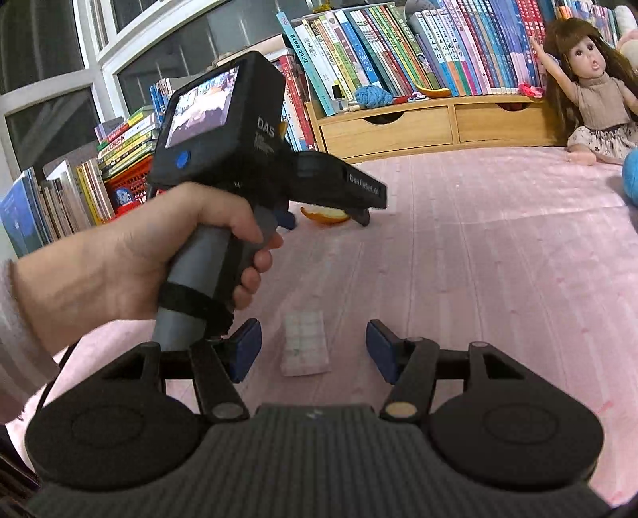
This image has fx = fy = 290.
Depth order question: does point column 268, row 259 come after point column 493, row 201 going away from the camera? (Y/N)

N

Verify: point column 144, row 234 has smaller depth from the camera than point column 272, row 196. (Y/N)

Y

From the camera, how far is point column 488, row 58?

about 381 millimetres

